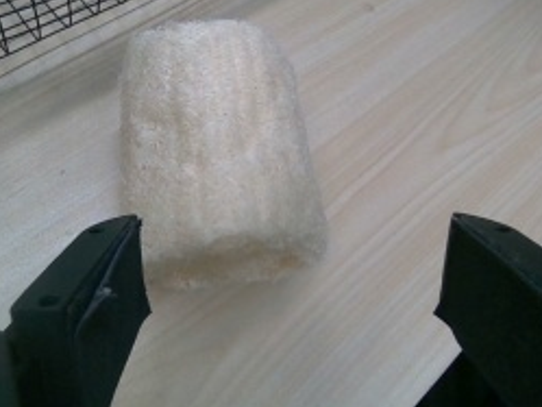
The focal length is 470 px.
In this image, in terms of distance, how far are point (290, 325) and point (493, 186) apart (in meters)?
0.13

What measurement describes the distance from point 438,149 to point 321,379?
12.6cm

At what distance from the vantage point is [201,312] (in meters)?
0.18

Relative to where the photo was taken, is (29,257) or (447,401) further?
(447,401)

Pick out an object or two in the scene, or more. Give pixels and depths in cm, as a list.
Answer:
- loofah (220, 159): 13.1 cm

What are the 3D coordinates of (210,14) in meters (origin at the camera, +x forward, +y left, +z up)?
(0.219, 0.028, 0.088)

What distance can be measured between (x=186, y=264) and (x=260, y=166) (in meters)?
0.04

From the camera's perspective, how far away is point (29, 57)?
0.615ft

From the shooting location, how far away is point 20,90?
0.600 ft

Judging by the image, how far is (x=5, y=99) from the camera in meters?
0.18

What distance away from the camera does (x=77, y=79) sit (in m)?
0.19

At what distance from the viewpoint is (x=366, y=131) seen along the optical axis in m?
0.23

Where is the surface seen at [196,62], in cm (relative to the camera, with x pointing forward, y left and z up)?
(14.2, 2.2, 4.3)

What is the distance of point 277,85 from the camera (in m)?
0.15

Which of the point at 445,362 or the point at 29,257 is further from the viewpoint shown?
the point at 445,362

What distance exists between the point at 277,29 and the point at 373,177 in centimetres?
8.4

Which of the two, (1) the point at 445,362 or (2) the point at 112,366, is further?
(1) the point at 445,362

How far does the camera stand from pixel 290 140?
14.5cm
